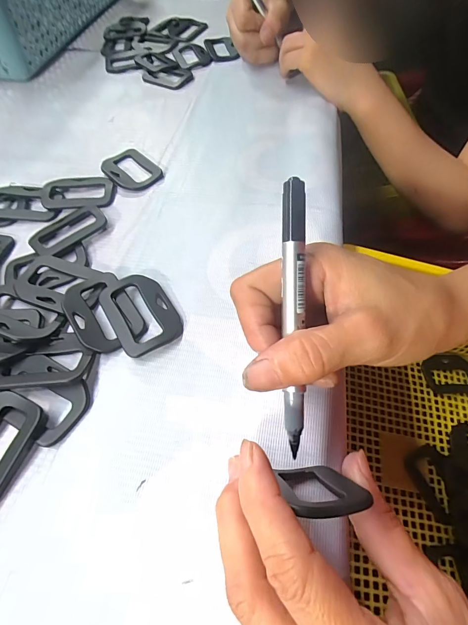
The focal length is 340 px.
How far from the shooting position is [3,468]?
0.613 feet

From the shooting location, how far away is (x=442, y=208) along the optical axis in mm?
414

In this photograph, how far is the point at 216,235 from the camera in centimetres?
27.5

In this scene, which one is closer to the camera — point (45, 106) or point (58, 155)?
point (58, 155)

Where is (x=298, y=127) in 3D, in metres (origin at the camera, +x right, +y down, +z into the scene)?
(0.065, -0.186, 0.340)

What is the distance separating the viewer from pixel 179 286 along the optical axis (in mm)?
248

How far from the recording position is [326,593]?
0.101 m

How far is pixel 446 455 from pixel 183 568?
0.934 feet

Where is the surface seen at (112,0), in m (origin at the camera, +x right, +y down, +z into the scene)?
(-0.198, -0.505, 0.548)

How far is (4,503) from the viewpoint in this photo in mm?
180

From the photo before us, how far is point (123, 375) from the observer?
8.44 inches

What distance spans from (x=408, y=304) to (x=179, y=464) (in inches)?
5.58

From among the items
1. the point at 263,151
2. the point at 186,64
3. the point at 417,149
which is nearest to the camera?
the point at 263,151

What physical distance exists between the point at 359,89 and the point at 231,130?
5.43 inches

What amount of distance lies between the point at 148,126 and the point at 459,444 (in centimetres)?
46.1

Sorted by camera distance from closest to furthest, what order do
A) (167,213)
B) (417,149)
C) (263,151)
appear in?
(167,213) < (263,151) < (417,149)

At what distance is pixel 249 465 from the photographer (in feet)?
0.408

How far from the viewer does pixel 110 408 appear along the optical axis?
0.204m

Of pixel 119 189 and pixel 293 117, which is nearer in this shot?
pixel 119 189

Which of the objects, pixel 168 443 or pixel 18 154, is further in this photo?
pixel 18 154

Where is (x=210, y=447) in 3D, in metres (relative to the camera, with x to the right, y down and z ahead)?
(-0.013, 0.075, 0.188)

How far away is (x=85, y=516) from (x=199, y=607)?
7.1cm
